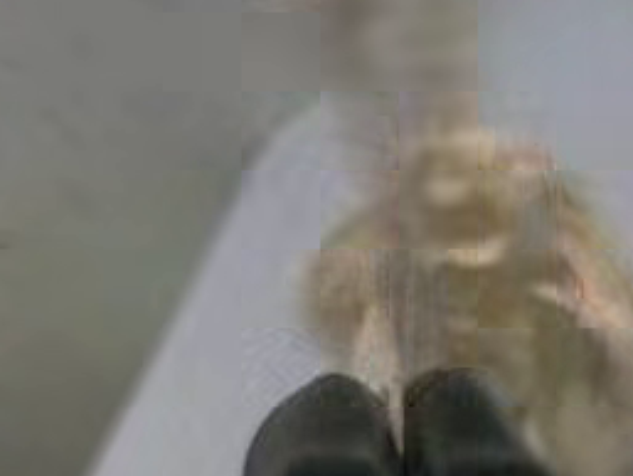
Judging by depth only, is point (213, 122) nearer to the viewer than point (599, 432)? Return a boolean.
False
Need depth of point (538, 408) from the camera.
Approx. 0.178 m
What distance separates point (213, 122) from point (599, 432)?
Approx. 0.768 m
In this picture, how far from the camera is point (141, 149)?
Approx. 0.967 m
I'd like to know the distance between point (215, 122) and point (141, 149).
Approx. 0.086 m
